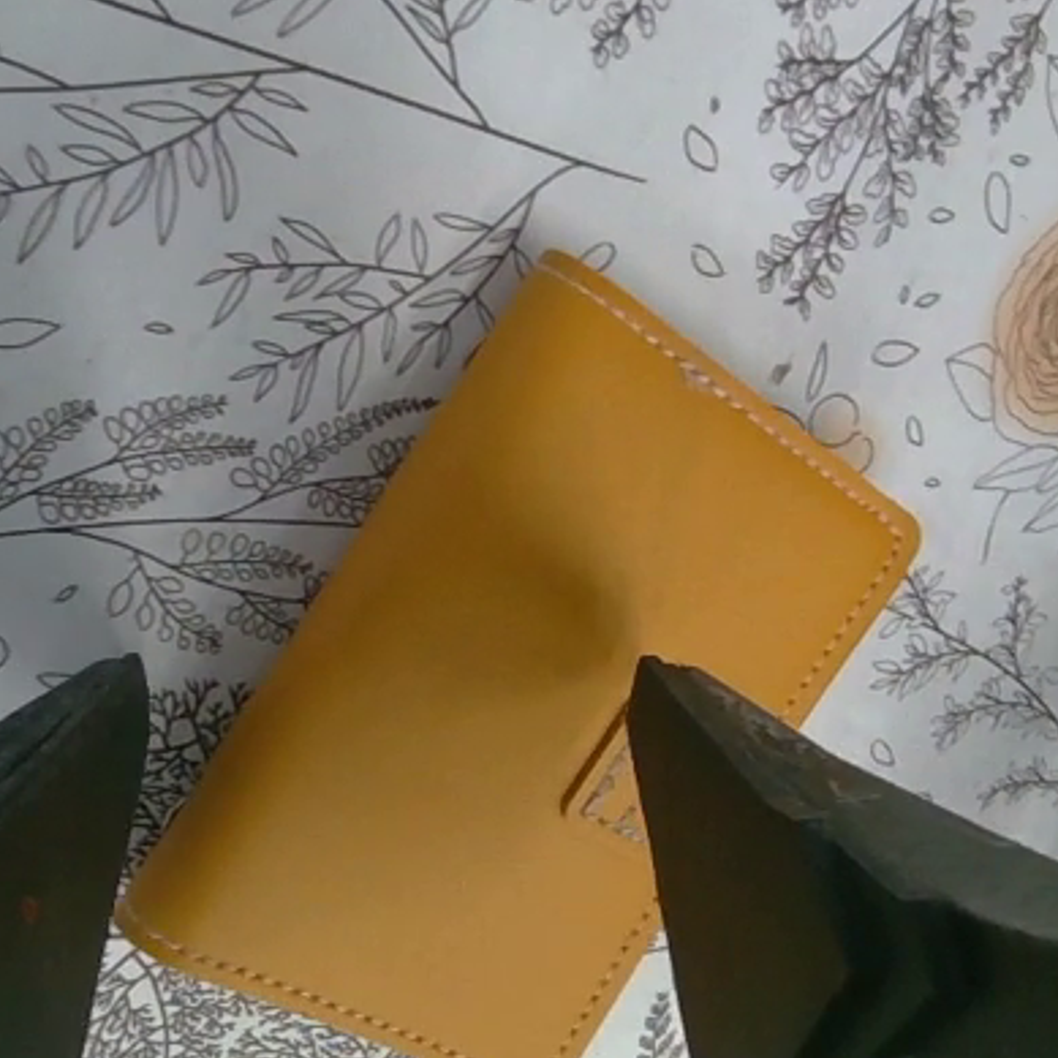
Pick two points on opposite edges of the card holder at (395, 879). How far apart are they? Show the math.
Actual span ≈ 10.2 cm
Opposite edges: (317, 1015), (742, 386)
Span in pixels = √((742 - 317)² + (1015 - 386)²) = 759 px
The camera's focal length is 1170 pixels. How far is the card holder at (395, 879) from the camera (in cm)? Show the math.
Depth = focal length · actual span / span in pixels = 1170 · 10.2 / 759 = 15.7 cm
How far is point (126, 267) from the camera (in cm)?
13.5
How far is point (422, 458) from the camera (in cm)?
14.7
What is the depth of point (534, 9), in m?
0.143
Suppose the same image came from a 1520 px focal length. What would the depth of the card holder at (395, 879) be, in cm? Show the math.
Depth = focal length · actual span / span in pixels = 1520 · 10.2 / 759 = 20.4 cm
